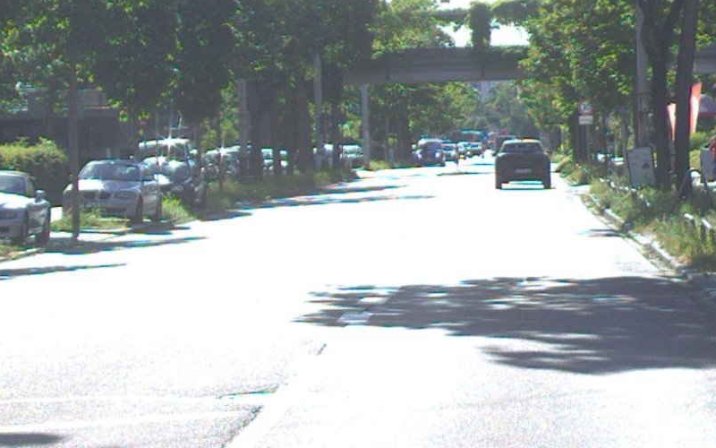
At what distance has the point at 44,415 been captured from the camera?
15.9 m

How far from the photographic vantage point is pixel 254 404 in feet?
53.8

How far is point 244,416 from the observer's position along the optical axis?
15663 millimetres

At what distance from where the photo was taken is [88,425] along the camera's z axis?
1532cm

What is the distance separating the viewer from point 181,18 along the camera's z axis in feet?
242

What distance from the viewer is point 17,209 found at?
52.3 m

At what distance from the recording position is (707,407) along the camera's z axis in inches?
634

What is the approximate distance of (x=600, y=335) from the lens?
21.7 meters

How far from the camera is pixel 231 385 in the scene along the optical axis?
696 inches
